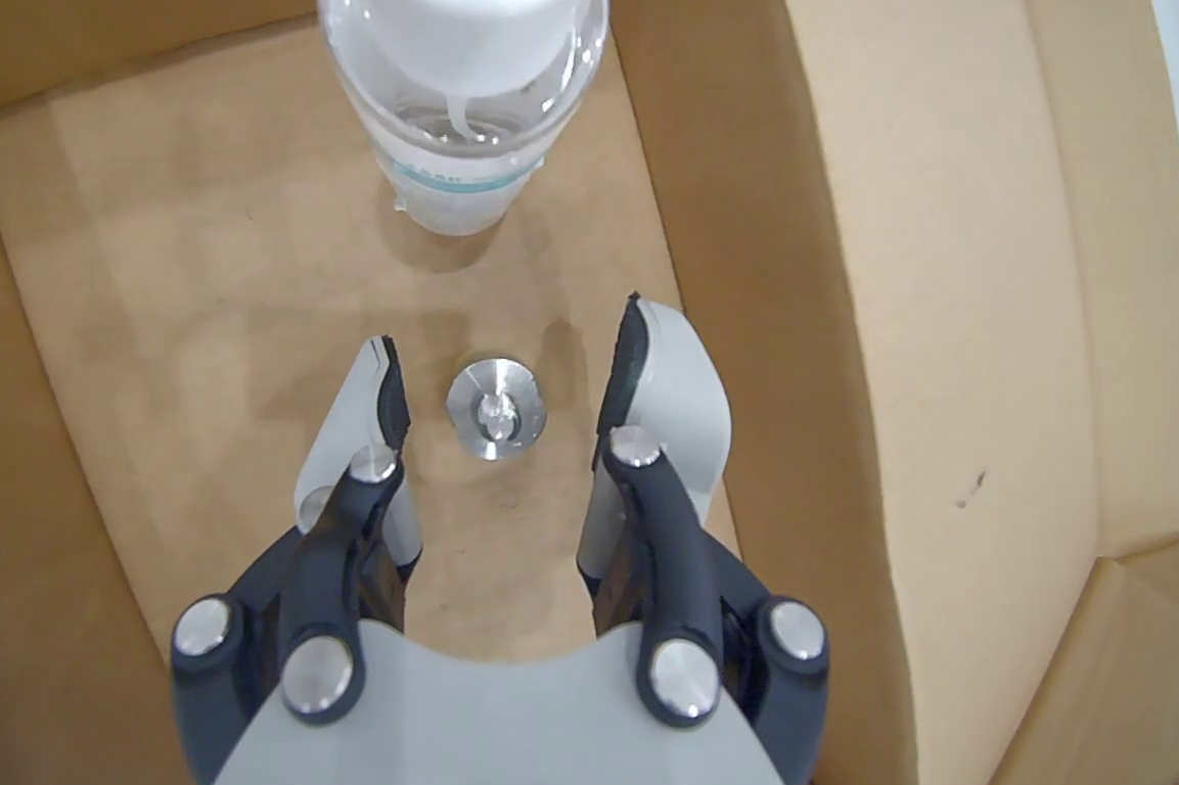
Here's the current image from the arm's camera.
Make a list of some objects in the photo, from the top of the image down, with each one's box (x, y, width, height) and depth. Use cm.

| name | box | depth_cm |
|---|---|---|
| round silver metal part | [446, 357, 101, 104] | 15.8 |
| round silver metal part | [609, 425, 53, 43] | 8.9 |
| round silver metal part | [349, 445, 48, 39] | 8.8 |
| round silver metal part | [173, 597, 58, 61] | 6.7 |
| round silver metal part | [770, 600, 56, 60] | 6.8 |
| round silver metal part | [280, 635, 74, 80] | 5.6 |
| round silver metal part | [648, 639, 73, 80] | 5.5 |

